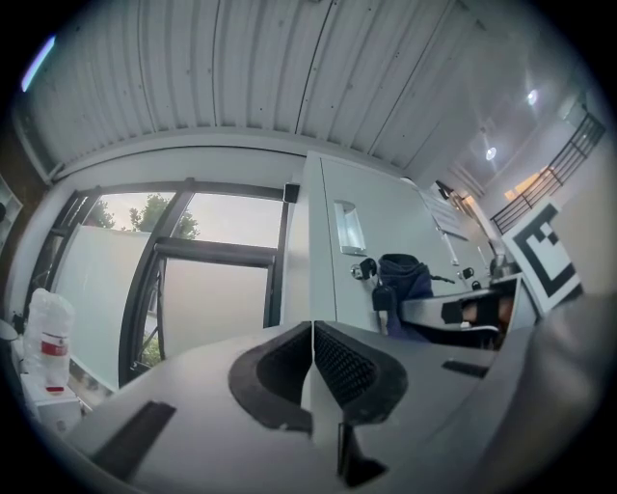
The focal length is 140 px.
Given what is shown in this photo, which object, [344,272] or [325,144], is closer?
[344,272]

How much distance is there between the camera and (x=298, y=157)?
110.2cm

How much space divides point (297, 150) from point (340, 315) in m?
1.278

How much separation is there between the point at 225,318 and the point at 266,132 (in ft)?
4.761

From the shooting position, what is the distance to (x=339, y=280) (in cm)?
17.4

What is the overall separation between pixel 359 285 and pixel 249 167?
1.315m

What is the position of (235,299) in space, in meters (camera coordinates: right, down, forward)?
(-0.487, 0.339, 0.854)

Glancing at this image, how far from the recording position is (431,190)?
1.669 meters

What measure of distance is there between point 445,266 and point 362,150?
56.17 inches

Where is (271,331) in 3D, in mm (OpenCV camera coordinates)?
(-26, 54, 85)

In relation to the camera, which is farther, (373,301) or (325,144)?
(325,144)

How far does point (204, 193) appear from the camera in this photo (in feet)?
3.729

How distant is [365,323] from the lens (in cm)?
15.4

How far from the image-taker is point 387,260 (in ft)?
0.582

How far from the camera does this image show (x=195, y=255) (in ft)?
2.644

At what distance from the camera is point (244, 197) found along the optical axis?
1.219 meters

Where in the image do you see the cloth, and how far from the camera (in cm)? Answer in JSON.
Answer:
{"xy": [405, 280], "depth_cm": 14.6}

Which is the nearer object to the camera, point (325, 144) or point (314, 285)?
point (314, 285)
